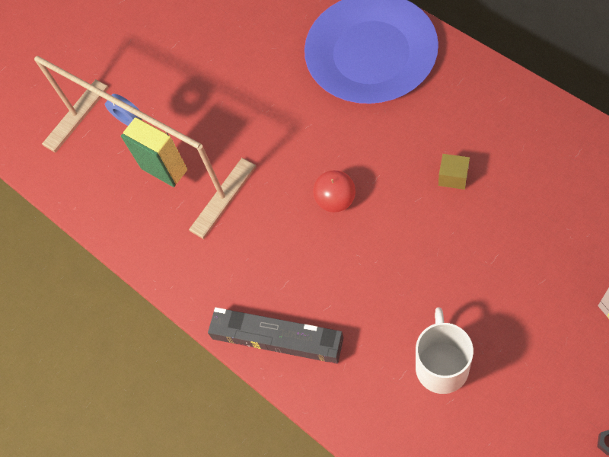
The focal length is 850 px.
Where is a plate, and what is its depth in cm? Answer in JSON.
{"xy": [371, 49], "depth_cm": 155.7}
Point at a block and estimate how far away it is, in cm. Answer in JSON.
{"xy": [454, 171], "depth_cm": 139.4}
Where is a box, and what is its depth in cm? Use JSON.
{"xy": [276, 335], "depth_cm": 131.9}
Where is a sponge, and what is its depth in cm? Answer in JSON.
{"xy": [154, 151], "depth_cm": 133.8}
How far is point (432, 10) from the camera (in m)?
1.864
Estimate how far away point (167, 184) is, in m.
1.495
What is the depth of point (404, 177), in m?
1.446
